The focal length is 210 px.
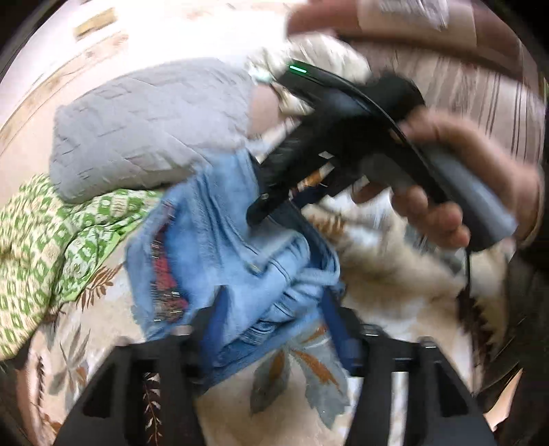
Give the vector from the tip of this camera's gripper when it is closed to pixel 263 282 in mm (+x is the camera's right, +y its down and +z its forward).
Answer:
(-8, 2, 32)

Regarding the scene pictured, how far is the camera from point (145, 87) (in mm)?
350

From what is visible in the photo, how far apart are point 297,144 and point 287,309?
0.414 feet

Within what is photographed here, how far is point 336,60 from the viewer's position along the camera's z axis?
0.484 m

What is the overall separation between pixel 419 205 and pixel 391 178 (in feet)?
0.085

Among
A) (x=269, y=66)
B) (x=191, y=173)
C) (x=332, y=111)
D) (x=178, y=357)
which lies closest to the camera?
(x=178, y=357)

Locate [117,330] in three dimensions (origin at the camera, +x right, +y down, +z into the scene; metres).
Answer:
(-0.224, 0.134, 0.217)

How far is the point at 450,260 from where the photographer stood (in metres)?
0.191

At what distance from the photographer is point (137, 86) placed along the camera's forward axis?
1.129 feet

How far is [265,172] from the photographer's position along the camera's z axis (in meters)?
0.136

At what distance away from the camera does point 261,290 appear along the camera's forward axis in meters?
0.159

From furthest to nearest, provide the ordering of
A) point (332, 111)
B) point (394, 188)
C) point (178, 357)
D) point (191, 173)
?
point (191, 173)
point (394, 188)
point (332, 111)
point (178, 357)

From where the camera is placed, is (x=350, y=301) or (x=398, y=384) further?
(x=350, y=301)

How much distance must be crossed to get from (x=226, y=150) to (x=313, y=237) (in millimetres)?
321

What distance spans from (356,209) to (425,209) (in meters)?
0.173

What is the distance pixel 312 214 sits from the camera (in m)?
0.309

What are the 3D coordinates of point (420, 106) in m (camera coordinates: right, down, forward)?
(0.086, -0.077, 0.084)

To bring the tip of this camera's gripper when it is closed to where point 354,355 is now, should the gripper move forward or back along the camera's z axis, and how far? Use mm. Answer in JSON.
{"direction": "back", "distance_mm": 59}

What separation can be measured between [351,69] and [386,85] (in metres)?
0.632

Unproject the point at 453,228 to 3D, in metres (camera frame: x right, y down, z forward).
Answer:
(0.109, -0.005, 0.093)

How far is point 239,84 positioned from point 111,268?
55.6 centimetres

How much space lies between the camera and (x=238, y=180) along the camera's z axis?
19.9cm

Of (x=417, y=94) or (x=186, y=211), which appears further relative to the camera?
(x=186, y=211)

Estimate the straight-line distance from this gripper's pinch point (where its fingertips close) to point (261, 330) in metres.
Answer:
0.059

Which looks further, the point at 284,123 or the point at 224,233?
the point at 284,123

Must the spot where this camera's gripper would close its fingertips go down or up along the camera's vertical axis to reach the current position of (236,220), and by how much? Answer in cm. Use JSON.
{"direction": "up", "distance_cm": 4.9}

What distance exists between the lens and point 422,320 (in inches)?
6.53
